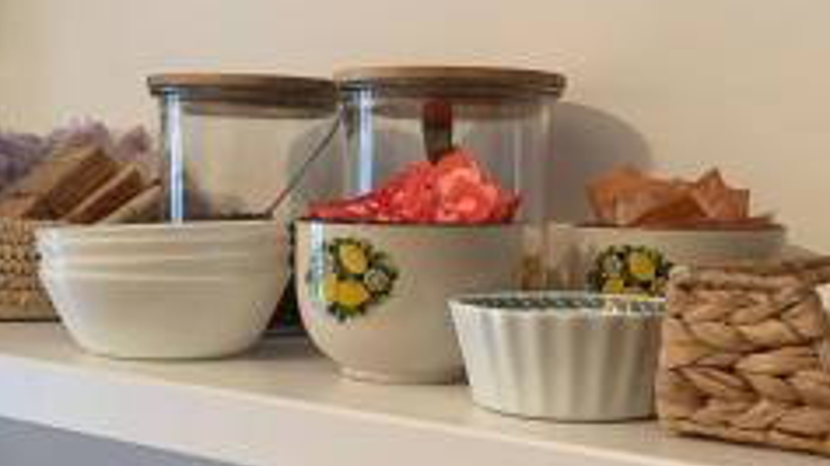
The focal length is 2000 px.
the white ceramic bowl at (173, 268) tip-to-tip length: 15 cm
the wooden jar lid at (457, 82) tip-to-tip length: 14 cm
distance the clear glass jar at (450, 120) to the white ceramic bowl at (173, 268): 19 cm
